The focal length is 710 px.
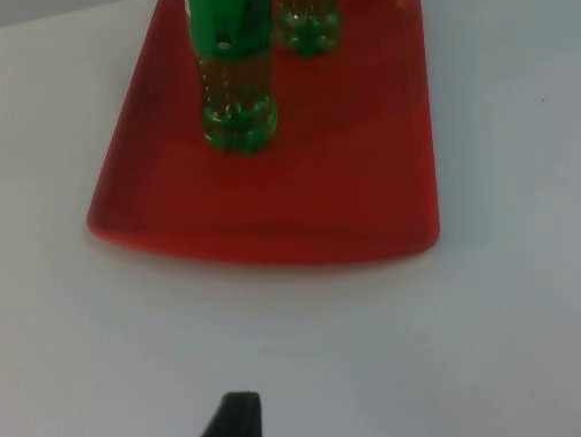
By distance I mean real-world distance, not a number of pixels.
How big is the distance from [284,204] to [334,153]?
0.225 feet

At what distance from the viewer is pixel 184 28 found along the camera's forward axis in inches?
26.80

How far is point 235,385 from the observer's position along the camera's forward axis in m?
0.437

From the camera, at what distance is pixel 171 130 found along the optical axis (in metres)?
0.592

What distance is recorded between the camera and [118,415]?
42.3 cm

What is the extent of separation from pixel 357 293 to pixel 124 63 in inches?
13.00

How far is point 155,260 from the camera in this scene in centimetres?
50.4

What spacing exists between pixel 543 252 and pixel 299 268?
0.174 m

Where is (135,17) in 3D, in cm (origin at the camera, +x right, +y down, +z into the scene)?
(-15.3, -19.8, 71.1)

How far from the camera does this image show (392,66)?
2.130 feet

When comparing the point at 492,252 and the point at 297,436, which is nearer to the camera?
the point at 297,436

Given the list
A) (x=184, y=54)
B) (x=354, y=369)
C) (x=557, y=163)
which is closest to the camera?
(x=354, y=369)

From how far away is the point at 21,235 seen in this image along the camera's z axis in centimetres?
52.0

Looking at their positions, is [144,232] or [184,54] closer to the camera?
[144,232]

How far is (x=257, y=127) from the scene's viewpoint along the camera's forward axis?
0.565 metres

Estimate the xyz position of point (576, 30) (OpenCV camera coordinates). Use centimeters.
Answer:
(27.3, -17.8, 69.3)

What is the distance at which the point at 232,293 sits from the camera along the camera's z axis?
1.588 feet

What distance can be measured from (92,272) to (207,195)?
10.4cm

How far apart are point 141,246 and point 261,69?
0.158 metres

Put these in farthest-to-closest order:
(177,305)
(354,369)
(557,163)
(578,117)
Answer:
(578,117) → (557,163) → (177,305) → (354,369)

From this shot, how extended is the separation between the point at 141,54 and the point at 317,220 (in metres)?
0.241

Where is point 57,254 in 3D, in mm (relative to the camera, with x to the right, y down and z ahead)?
(-167, 26, 507)

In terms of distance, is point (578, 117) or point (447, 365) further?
point (578, 117)
